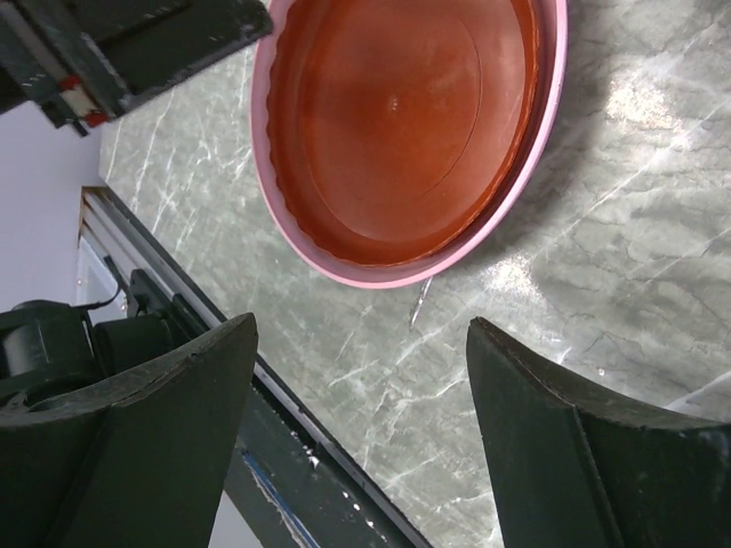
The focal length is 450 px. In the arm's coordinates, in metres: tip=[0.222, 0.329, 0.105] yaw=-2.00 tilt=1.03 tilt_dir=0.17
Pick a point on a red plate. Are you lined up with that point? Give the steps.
Red plate: at (400, 102)
Where the gripper would land if lowered vertically: (496, 298)
Offset right in the image ≈ -0.055 m
Offset up in the image ≈ 0.100 m
Image right, in the arm's axes = (cos(yaw), sin(yaw)) = (cos(-2.00), sin(-2.00)) = (-0.416, -0.909)
Image up, in the arm's axes = (-sin(yaw), cos(yaw)) = (0.909, -0.416)
Move = offset right · image right + offset up · image up = -0.055 · (-0.416, -0.909) + 0.100 · (0.909, -0.416) = (0.114, 0.008) m
Goal = tip + move = (0.222, 0.329) + (0.114, 0.008) = (0.336, 0.337) m
Distance to move = √(0.114² + 0.008²) = 0.114 m
Lined up (within 0.02 m)? 0.114 ≥ 0.02, so no
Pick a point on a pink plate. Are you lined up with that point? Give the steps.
Pink plate: at (367, 274)
Where the gripper would land if lowered vertically: (496, 298)
Offset right in the image ≈ -0.061 m
Offset up in the image ≈ 0.009 m
Image right, in the arm's axes = (cos(yaw), sin(yaw)) = (cos(-2.00), sin(-2.00)) = (-0.416, -0.909)
Image up, in the arm's axes = (-sin(yaw), cos(yaw)) = (0.909, -0.416)
Move = offset right · image right + offset up · image up = -0.061 · (-0.416, -0.909) + 0.009 · (0.909, -0.416) = (0.034, 0.052) m
Goal = tip + move = (0.222, 0.329) + (0.034, 0.052) = (0.256, 0.381) m
Distance to move = √(0.034² + 0.052²) = 0.062 m
Lined up (within 0.02 m)? 0.062 ≥ 0.02, so no
